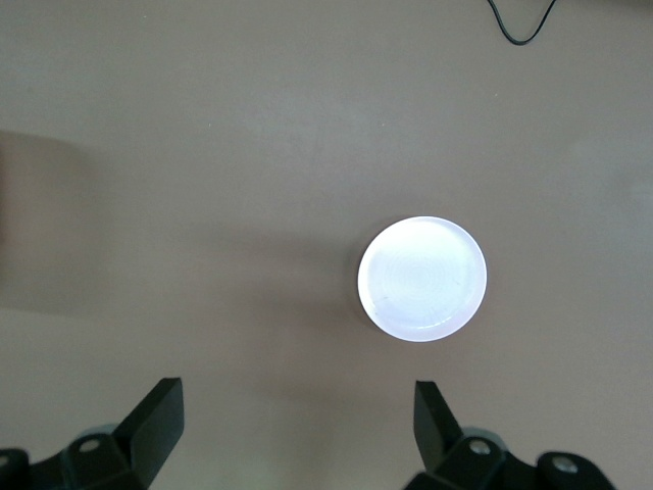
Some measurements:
[request] Looking at the picture, what's the actual width of the white plate? Measure in metres. Number only.
[reply] 0.186
